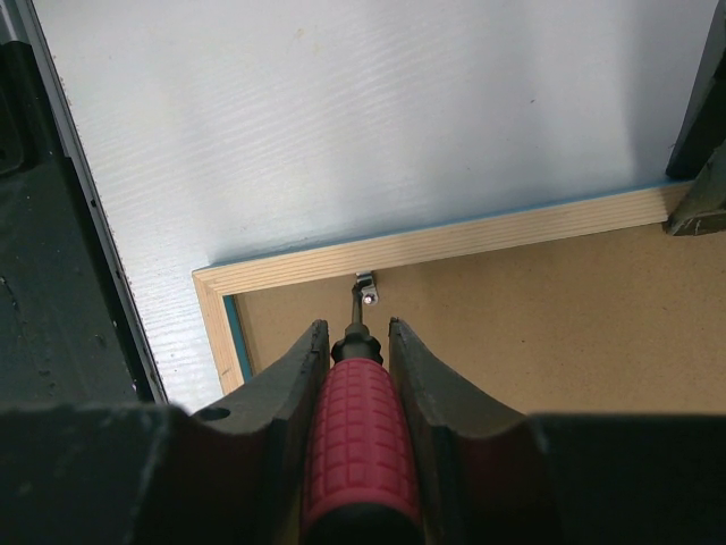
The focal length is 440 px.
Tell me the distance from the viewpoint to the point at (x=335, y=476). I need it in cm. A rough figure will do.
The camera is 8 centimeters from the point at (x=335, y=476).

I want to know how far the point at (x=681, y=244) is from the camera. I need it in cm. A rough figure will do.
Depth: 19 centimeters.

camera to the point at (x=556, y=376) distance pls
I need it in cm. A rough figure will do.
Maybe 22 centimeters.

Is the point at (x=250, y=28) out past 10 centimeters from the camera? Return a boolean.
true

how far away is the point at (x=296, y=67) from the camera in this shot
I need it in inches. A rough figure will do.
The point at (x=296, y=67) sits about 9 inches away.

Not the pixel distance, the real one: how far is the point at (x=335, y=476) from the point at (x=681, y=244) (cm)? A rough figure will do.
They're about 19 centimeters apart.

